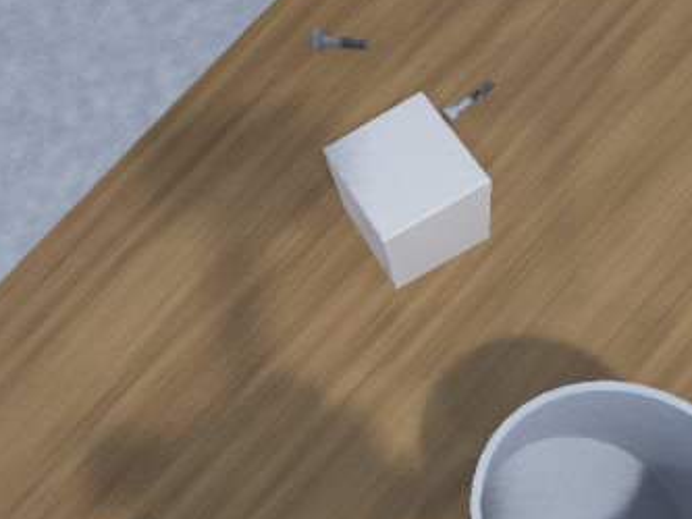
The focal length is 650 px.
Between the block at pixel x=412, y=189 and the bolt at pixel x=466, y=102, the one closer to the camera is the block.
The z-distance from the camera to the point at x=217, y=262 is 36.7 centimeters.
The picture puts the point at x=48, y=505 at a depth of 32.1 centimeters.
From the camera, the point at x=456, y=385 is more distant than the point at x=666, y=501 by 4.1 centimeters.
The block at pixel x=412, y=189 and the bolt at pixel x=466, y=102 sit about 9.8 centimeters from each other.
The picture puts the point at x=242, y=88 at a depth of 42.0 centimeters.
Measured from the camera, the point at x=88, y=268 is 38.2 centimeters away.
